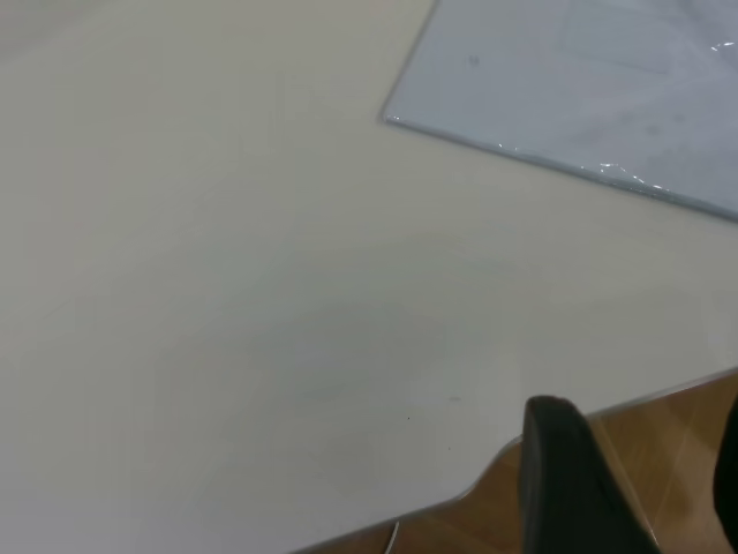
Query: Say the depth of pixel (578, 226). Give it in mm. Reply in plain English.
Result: The distance between the lens and pixel (578, 226) is 531 mm.
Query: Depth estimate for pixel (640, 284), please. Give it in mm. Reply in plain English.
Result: Along the camera's viewing axis, pixel (640, 284) is 508 mm out.
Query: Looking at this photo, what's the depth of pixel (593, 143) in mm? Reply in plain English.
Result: Relative to the camera, pixel (593, 143) sits at a depth of 558 mm.
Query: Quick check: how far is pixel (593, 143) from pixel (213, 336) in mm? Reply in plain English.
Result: The 3D distance between pixel (593, 143) and pixel (213, 336) comes to 327 mm.
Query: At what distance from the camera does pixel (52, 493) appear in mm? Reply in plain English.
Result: The camera is separated from pixel (52, 493) by 471 mm.
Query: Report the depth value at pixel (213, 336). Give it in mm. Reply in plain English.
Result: Pixel (213, 336) is at a depth of 512 mm.
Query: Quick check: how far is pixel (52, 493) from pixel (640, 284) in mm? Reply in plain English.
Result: In the real scene, pixel (52, 493) and pixel (640, 284) are separated by 427 mm, point to point.
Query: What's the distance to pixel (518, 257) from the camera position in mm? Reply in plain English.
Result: The distance between the lens and pixel (518, 257) is 523 mm.
